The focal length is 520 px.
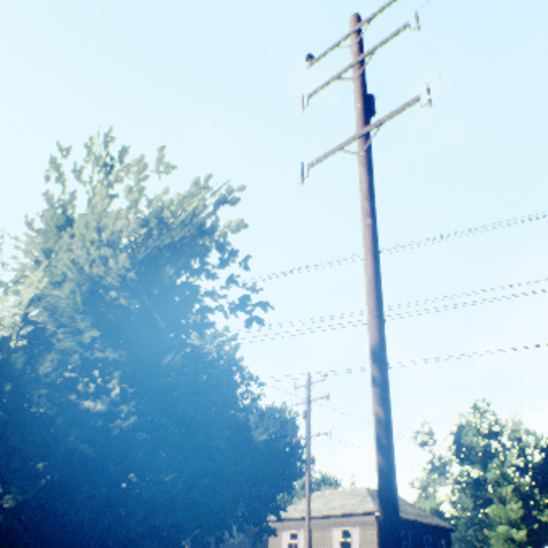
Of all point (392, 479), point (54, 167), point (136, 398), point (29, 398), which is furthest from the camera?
point (54, 167)

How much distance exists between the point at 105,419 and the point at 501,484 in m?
82.2

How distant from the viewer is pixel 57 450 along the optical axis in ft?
11.8

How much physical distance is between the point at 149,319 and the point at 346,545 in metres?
38.3

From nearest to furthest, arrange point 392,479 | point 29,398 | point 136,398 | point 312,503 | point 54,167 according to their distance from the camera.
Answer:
point 29,398
point 136,398
point 392,479
point 54,167
point 312,503

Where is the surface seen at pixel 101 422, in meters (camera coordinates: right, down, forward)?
(-1.64, 1.43, 4.70)

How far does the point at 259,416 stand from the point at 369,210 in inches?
2238

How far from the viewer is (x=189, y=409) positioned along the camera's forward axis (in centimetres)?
538

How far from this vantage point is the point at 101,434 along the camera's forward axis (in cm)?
457

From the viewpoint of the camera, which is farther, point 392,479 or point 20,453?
point 392,479

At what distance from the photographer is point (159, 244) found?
537 centimetres

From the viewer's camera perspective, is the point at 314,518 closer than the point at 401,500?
Yes

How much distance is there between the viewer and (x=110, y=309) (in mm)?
4726

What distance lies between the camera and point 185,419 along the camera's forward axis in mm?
4270

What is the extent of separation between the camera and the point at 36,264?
530 centimetres

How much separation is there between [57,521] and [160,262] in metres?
2.41

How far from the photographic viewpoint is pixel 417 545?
36.2 metres

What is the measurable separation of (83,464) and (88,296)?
1.52 m

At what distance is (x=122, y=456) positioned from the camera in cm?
458

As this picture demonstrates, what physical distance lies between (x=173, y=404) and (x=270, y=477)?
59.8m

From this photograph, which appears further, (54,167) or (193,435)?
(54,167)

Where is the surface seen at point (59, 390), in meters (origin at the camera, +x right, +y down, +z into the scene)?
(-1.71, 0.94, 3.95)

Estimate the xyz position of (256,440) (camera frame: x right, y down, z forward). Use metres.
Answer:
(-2.14, 19.38, 57.33)
